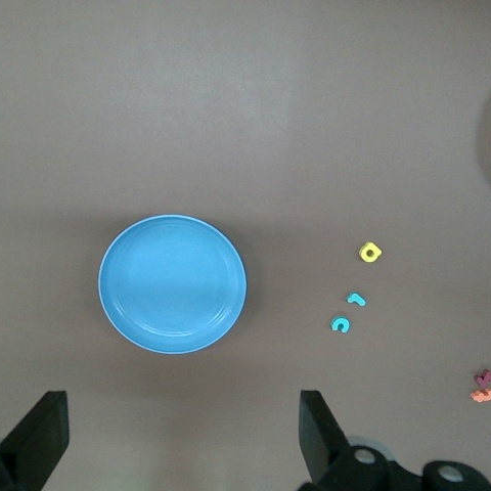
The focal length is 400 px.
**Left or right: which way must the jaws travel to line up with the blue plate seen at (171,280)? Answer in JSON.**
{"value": "left"}

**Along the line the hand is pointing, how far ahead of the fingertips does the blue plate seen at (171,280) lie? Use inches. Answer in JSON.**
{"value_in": 15.3}

